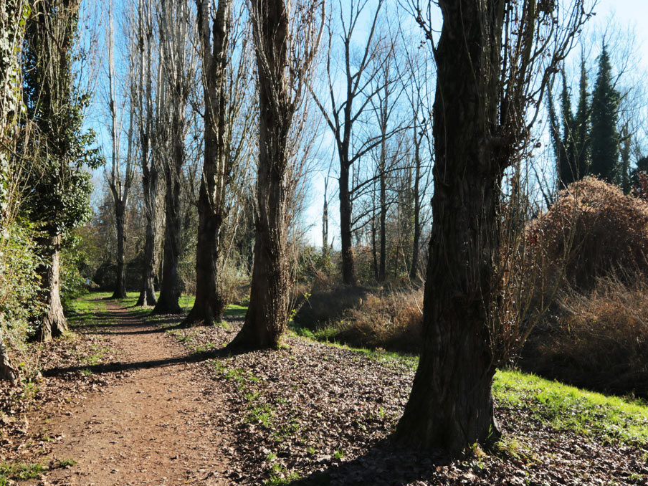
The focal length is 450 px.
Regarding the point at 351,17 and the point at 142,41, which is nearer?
the point at 142,41

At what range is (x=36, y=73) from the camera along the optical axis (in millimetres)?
8846

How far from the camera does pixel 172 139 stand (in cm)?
1517

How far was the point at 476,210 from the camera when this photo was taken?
13.6 ft

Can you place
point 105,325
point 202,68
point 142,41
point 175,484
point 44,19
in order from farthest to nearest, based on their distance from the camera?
point 142,41 > point 105,325 > point 202,68 > point 44,19 > point 175,484

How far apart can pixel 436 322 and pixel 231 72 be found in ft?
30.6

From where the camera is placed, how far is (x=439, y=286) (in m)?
4.29

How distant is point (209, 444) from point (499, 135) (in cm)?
439

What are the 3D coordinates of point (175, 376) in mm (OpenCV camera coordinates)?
(-2529, 2281, 7639)

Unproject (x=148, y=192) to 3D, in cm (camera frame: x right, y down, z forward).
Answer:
(-759, -218, 1924)

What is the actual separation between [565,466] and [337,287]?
16.3 m

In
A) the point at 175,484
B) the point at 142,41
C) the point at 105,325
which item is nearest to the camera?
the point at 175,484

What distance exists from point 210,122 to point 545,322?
1001 cm

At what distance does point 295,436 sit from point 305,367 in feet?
9.58

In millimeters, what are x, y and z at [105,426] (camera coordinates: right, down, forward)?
(-2693, 2258, 5501)

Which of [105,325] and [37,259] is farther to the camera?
[105,325]

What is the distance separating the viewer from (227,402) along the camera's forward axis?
6.26m

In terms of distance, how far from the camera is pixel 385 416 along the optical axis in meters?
5.35

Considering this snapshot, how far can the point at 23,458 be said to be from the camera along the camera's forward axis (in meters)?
4.57

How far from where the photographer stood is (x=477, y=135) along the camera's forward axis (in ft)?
13.5

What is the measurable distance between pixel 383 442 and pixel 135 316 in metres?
13.2

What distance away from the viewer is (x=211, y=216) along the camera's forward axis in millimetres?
11752

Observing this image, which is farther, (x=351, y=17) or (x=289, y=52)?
(x=351, y=17)
